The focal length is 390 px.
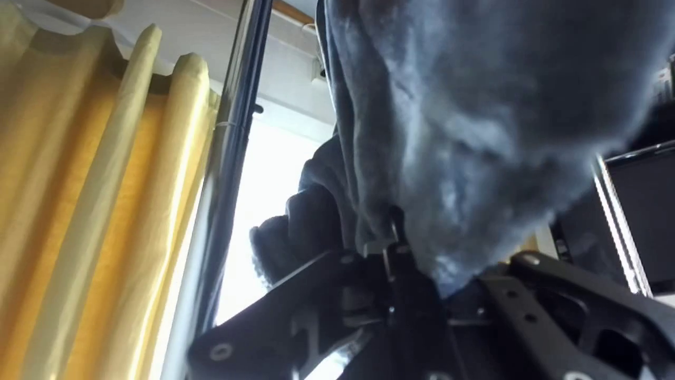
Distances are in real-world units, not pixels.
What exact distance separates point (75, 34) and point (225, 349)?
49.78 inches

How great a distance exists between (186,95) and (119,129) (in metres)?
0.235

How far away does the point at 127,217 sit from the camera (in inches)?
36.42

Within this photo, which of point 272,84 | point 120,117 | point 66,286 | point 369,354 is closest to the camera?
point 369,354

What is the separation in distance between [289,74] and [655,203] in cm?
170.3

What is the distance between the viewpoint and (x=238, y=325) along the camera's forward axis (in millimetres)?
91

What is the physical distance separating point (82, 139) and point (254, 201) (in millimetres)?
517

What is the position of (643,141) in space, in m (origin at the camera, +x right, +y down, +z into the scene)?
(1.416, -0.233, 1.810)

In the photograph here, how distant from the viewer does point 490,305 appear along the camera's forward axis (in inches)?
3.74

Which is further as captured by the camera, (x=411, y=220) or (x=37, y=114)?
(x=37, y=114)

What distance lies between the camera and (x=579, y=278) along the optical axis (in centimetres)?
11.0

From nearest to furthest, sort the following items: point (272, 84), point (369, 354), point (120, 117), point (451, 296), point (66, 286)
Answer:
point (369, 354) → point (451, 296) → point (66, 286) → point (120, 117) → point (272, 84)

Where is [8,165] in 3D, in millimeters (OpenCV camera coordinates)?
(-726, -57, 848)

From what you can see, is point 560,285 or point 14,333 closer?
point 560,285

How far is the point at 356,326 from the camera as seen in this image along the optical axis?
123 millimetres

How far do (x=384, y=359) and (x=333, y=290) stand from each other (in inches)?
1.11

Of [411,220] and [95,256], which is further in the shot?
[95,256]

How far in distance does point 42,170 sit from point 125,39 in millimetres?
571

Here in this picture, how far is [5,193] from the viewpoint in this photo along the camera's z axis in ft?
2.681

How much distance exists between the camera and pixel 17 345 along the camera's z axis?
28.10 inches

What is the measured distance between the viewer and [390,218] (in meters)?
0.144

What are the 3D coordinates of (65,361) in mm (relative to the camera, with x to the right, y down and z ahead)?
(-486, 300, 685)

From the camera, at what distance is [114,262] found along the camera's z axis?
873mm
